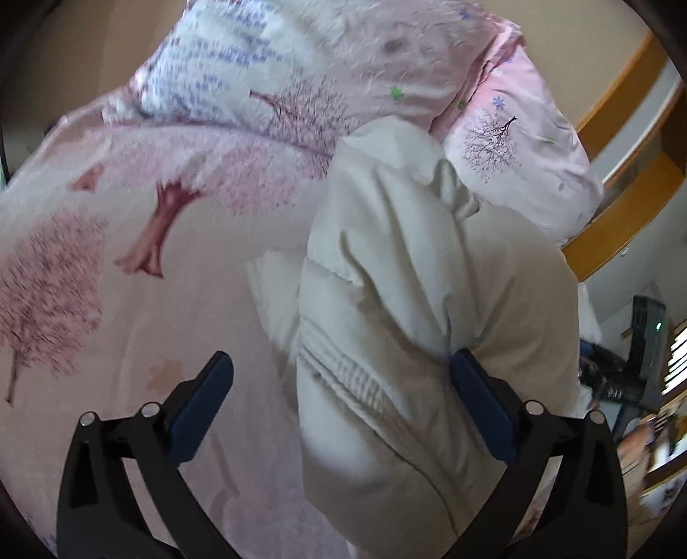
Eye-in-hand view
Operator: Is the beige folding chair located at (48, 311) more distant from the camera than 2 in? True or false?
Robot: can't see any beige folding chair
